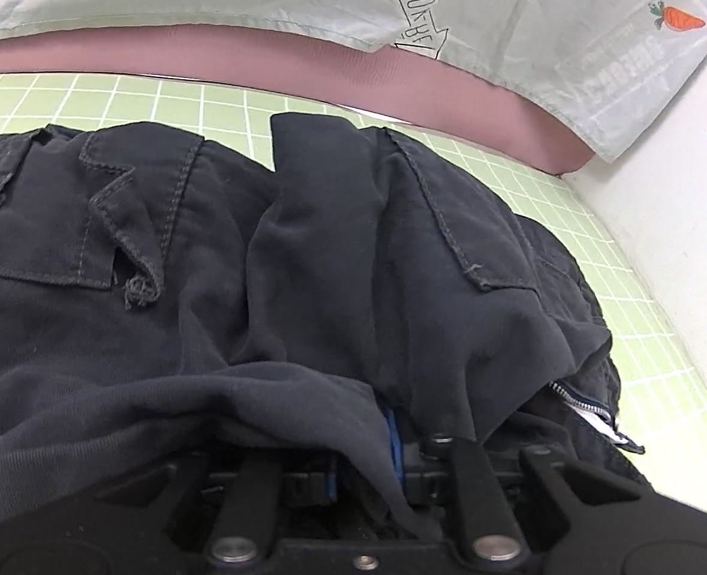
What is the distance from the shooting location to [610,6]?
1.224 ft

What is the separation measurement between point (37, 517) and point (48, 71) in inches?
15.26

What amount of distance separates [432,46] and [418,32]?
0.029m

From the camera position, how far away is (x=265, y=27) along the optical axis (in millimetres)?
344

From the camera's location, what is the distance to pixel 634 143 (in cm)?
46.5

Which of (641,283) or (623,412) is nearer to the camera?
(623,412)

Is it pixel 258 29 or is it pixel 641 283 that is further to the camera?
pixel 641 283

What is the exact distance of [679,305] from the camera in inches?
16.19

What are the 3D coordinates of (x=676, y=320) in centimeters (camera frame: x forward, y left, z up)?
(41.2, -36.5, -3.3)

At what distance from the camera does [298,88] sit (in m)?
0.393

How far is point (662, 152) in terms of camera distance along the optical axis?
43.0cm

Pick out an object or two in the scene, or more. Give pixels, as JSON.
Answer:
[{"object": "trousers", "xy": [179, 313]}]

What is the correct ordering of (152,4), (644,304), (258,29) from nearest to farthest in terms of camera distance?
(152,4) → (258,29) → (644,304)

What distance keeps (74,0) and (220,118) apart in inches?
6.86

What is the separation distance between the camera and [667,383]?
1.116 ft

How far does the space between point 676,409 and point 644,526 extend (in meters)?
0.372

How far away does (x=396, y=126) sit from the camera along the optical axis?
436 millimetres

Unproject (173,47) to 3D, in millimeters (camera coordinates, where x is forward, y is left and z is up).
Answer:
(326, 156, 208)
